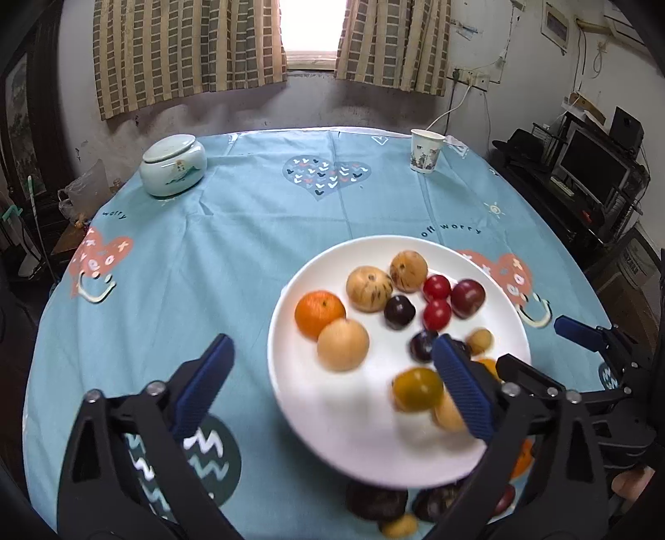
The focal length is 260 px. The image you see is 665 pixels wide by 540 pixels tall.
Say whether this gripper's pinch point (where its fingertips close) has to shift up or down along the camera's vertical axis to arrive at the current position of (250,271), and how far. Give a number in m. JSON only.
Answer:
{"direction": "up", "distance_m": 0.025}

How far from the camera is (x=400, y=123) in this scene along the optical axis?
1.03 m

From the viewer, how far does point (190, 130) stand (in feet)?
2.98

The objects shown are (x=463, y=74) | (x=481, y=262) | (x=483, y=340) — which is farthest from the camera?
(x=463, y=74)

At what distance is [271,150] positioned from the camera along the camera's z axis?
50.6cm

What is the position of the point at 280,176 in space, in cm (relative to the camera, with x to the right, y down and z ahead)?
(-9.4, -15.8, 43.9)

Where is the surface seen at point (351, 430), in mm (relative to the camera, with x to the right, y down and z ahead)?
(16, 134, 174)

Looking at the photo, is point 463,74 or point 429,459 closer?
point 429,459

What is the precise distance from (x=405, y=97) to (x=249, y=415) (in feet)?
4.01

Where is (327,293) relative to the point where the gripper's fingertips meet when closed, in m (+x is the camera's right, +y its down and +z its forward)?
(-0.004, -0.008, 0.093)

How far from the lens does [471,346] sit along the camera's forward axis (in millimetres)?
214

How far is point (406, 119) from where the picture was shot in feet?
3.34

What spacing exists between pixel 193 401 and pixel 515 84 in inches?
63.27

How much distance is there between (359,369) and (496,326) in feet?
0.54

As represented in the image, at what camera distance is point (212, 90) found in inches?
27.46

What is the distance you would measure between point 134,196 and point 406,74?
36.69 inches

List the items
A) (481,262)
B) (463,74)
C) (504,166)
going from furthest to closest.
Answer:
1. (504,166)
2. (463,74)
3. (481,262)

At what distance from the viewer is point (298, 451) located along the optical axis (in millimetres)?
163

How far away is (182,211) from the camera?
356 millimetres

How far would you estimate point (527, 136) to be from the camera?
854 millimetres

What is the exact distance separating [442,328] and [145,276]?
1.153 feet

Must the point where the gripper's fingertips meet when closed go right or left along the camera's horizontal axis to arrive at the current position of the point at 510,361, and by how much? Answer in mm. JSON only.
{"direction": "right", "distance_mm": 110}

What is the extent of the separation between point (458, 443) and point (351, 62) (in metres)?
1.08

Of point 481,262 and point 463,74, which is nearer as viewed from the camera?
point 481,262

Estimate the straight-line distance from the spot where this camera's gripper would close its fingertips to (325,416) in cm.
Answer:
10.0

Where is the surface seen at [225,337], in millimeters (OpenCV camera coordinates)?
(-48, 34, 105)

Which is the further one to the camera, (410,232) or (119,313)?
(410,232)
